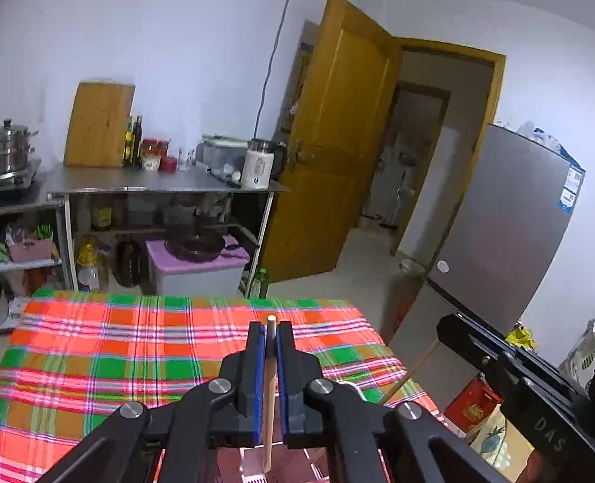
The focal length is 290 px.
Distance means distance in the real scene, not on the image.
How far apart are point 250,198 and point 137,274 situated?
83.4 centimetres

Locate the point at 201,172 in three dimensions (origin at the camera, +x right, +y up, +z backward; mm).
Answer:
(-509, 377, -1450)

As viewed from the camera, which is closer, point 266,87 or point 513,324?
point 513,324

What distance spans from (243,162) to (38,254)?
1.110 metres

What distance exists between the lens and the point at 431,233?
2866 mm

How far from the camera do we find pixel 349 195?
6.871 ft

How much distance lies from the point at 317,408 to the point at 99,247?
166.1 cm

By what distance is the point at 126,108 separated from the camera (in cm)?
113.3

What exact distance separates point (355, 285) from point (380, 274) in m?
0.460

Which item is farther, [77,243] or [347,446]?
[77,243]

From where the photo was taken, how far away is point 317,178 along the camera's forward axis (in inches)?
70.34

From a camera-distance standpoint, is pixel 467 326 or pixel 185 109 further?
pixel 185 109

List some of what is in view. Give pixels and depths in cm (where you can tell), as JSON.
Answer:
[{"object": "plaid cloth", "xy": [90, 371], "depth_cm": 30.9}, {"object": "pale chopstick", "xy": [270, 400]}]

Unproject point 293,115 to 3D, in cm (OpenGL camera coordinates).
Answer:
(-1.3, 73.6, -155.6)

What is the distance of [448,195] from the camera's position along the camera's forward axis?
105.50 inches

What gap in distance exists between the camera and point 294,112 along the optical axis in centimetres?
150.7

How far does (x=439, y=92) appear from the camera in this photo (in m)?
2.553

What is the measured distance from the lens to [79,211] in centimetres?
111.8
